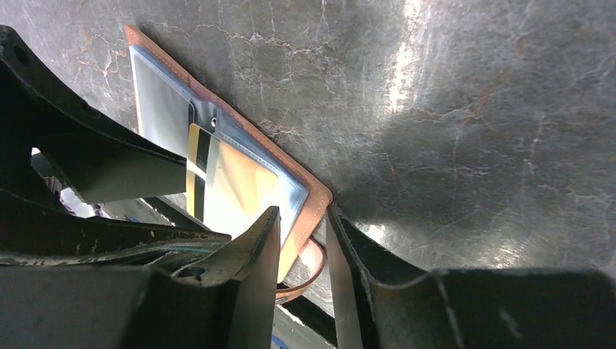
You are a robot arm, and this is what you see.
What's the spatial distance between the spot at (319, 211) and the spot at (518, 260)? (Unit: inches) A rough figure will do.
Approximately 3 inches
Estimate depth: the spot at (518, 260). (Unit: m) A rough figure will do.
Approximately 0.10 meters
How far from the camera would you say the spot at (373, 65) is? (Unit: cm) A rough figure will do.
Approximately 10 centimeters
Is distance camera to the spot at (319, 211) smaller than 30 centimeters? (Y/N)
Y
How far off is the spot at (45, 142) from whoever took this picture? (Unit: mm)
Approximately 139 millimeters
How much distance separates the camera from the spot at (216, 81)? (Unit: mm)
Approximately 161 millimeters
